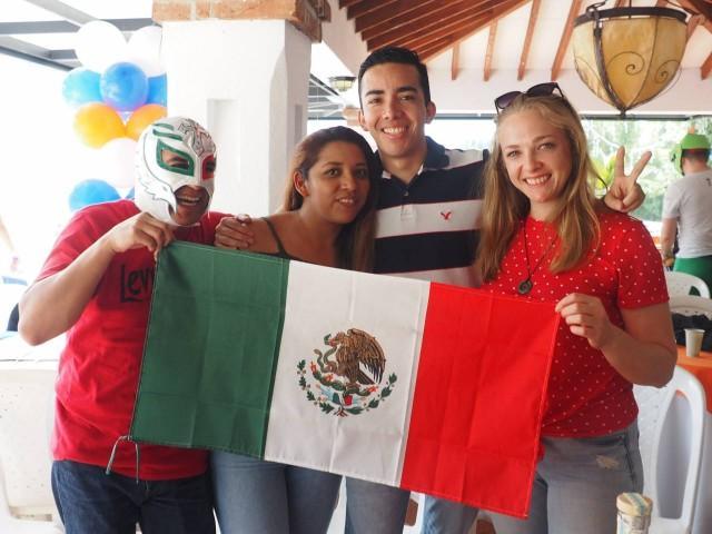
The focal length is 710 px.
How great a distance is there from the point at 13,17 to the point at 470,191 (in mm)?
4761

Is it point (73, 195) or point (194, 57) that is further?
point (73, 195)

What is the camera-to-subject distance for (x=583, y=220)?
65.7 inches

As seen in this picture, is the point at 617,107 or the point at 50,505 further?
the point at 617,107

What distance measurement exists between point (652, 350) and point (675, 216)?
460 cm

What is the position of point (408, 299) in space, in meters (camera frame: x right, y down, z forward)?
(0.13, 0.08, 1.74)

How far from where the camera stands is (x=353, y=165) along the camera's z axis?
194 centimetres

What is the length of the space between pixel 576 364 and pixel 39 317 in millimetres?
1232

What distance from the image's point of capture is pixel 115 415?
1.67m

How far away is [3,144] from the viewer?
6.79 metres

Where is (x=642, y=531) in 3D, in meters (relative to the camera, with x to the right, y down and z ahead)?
(0.41, 0.38, 1.01)

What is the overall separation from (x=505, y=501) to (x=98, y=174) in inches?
134

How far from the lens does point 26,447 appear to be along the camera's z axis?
267 cm

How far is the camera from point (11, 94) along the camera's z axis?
6.54 meters

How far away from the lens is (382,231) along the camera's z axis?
78.4 inches

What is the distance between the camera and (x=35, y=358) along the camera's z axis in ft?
10.0

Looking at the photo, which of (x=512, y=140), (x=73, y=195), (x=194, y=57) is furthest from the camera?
(x=73, y=195)

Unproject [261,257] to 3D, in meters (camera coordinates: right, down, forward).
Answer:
(-0.23, -0.02, 1.73)

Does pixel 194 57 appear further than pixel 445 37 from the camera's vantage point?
No

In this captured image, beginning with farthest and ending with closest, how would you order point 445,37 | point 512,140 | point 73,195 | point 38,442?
point 445,37 → point 73,195 → point 38,442 → point 512,140

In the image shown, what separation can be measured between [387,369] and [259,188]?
208 centimetres

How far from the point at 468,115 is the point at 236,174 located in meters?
8.61

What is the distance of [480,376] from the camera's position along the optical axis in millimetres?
1725
